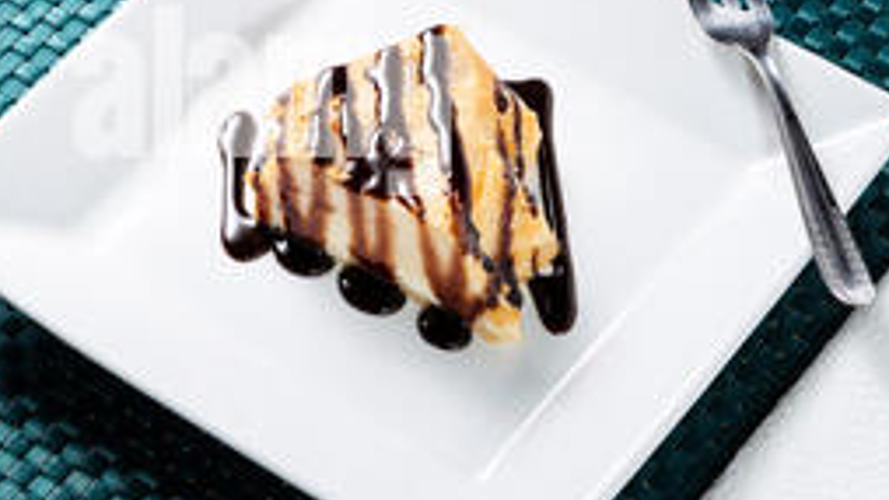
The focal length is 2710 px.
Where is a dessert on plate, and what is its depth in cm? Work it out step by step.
Position in the image: (407, 187)
Opposite edges: (229, 120), (565, 250)
Size in the image = √((565 − 229)² + (250 − 120)²) = 360 px
Actual size ≈ 9.9 cm
Depth = focal length × actual size / size in the image = 2710 × 9.9 / 360 = 74.5 cm
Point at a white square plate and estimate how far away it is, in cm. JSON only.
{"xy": [323, 361], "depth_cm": 73.6}
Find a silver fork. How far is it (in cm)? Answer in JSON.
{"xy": [796, 145], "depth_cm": 75.5}
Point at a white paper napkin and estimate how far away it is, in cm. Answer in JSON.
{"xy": [859, 473], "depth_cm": 71.0}
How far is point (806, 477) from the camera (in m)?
0.710
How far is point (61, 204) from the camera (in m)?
0.757
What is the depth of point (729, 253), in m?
0.746
